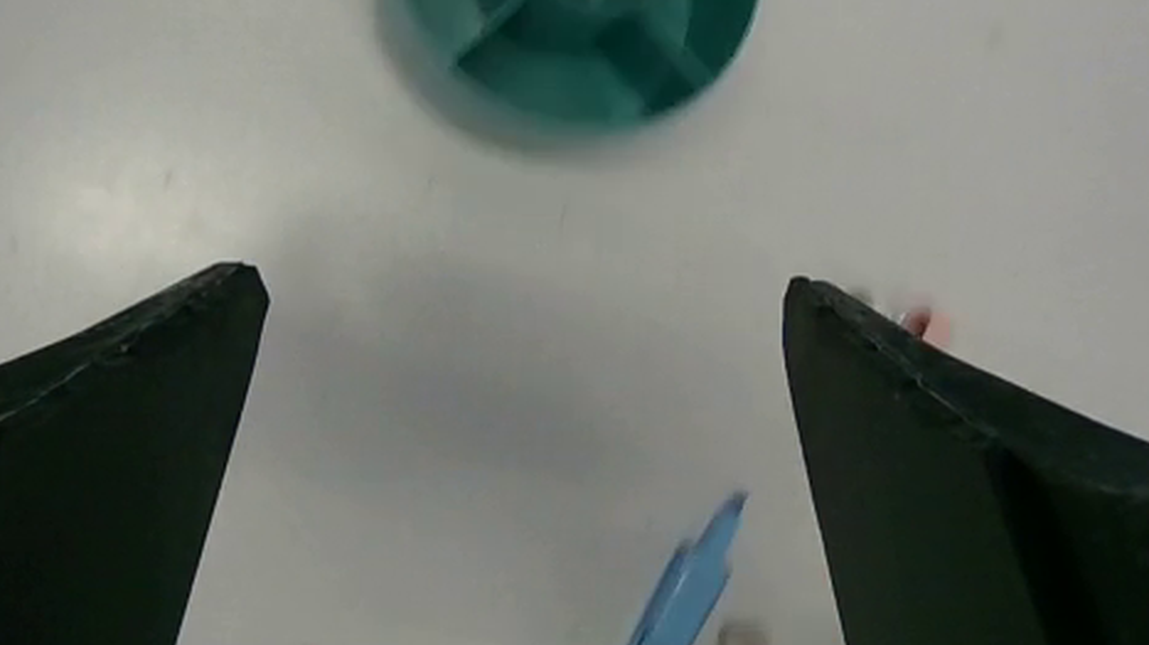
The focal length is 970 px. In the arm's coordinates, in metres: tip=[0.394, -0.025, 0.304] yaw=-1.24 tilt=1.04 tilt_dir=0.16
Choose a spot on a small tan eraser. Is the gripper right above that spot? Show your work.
Small tan eraser: at (744, 641)
Spot straight below the gripper: (355, 303)
Gap right in the image: about 0.186 m
Gap up in the image: about -0.157 m
Image right, in the arm's axes = (cos(yaw), sin(yaw)) = (cos(-1.24), sin(-1.24)) = (0.325, -0.946)
Image up, in the arm's axes = (-sin(yaw), cos(yaw)) = (0.946, 0.325)
Move = gap right * image right + gap up * image up = 0.186 * (0.325, -0.946) + (-0.157) * (0.946, 0.325) = (-0.088, -0.227) m
New position = tip + move = (0.394, -0.025) + (-0.088, -0.227) = (0.306, -0.252) m
Length of the move = sqrt((-0.088)^2 + (-0.227)^2) = 0.243 m
Lined up (within 0.02 m)? 0.243 >= 0.02, so no
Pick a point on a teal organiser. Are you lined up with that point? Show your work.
Teal organiser: at (608, 50)
Spot straight below the gripper: (355, 303)
Gap right in the image: about 0.096 m
Gap up in the image: about 0.106 m
Image right, in the arm's axes = (cos(yaw), sin(yaw)) = (cos(-1.24), sin(-1.24)) = (0.325, -0.946)
Image up, in the arm's axes = (-sin(yaw), cos(yaw)) = (0.946, 0.325)
Move = gap right * image right + gap up * image up = 0.096 * (0.325, -0.946) + 0.106 * (0.946, 0.325) = (0.131, -0.056) m
New position = tip + move = (0.394, -0.025) + (0.131, -0.056) = (0.525, -0.081) m
Length of the move = sqrt(0.131^2 + (-0.056)^2) = 0.142 m
Lined up (within 0.02 m)? 0.142 >= 0.02, so no
